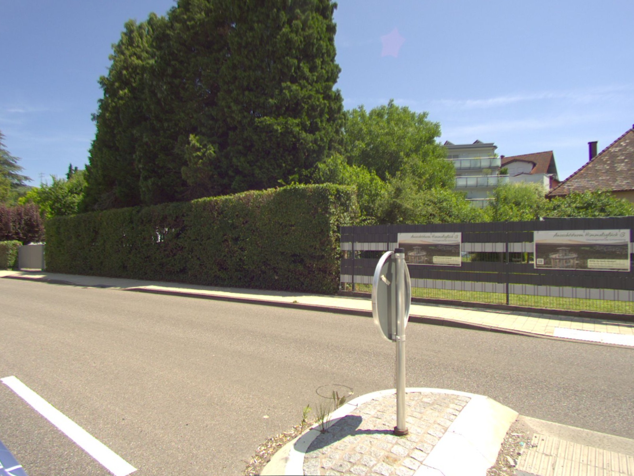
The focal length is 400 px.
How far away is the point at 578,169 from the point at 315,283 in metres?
24.7

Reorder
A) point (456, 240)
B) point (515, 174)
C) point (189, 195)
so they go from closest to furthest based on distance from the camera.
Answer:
1. point (456, 240)
2. point (189, 195)
3. point (515, 174)

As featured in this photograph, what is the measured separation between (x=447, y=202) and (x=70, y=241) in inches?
659

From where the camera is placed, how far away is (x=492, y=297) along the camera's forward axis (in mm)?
8780

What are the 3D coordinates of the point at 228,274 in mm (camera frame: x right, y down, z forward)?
(-2843, 1138, 12458)

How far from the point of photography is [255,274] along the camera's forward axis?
1160 cm

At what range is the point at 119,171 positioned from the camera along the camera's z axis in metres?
16.6

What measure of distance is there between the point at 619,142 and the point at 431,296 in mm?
26354

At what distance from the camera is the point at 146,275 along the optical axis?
14.9 m

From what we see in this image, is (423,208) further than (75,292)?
No

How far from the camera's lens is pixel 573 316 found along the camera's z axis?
7.30m

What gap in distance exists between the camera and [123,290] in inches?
494

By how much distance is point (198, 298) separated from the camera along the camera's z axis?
10526 millimetres

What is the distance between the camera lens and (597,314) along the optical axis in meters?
7.15

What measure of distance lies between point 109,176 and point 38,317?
11.9 metres

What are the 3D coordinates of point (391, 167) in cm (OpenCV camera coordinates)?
(749, -696, 4062)

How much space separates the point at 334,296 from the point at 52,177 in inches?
1103

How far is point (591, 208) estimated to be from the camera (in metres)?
21.3

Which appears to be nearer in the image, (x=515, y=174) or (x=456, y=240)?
(x=456, y=240)

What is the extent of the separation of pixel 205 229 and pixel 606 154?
89.6ft

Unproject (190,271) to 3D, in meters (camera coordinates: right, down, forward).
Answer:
(-4.33, 1.10, 13.26)

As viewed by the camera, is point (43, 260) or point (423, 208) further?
point (43, 260)

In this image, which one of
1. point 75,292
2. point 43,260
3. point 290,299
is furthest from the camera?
point 43,260
